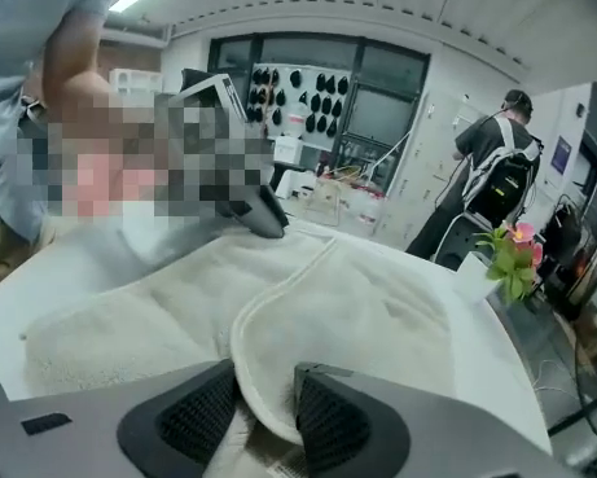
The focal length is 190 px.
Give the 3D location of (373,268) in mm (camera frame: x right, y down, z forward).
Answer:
(105, 39, 267)

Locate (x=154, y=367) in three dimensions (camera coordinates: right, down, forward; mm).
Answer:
(-101, 90, 97)

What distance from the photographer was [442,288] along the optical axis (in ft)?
0.956

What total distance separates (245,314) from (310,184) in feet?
9.139

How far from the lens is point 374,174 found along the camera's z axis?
277.4cm

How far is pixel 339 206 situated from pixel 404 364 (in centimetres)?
255.6

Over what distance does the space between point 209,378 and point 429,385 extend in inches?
7.62

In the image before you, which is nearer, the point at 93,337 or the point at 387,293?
the point at 93,337

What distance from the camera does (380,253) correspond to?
325 mm

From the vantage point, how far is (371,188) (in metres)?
2.716

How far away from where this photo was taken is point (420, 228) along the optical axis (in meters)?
2.305

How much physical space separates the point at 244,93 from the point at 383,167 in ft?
8.315

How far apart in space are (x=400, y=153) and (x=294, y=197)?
1.597m

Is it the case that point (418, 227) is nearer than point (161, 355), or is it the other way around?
point (161, 355)

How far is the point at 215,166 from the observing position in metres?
0.178

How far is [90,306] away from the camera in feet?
0.335

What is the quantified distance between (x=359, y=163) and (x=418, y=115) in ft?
3.334

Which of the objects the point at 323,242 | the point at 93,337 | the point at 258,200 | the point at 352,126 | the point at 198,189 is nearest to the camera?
the point at 93,337

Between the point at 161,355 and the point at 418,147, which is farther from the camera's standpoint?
the point at 418,147

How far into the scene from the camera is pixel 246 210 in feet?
0.694

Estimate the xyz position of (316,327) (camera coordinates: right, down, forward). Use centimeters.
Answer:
(1.7, 7.5, 15.8)

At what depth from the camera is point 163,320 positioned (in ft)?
0.385

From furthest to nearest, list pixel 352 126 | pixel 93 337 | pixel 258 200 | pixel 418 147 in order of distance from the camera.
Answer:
pixel 352 126, pixel 418 147, pixel 258 200, pixel 93 337
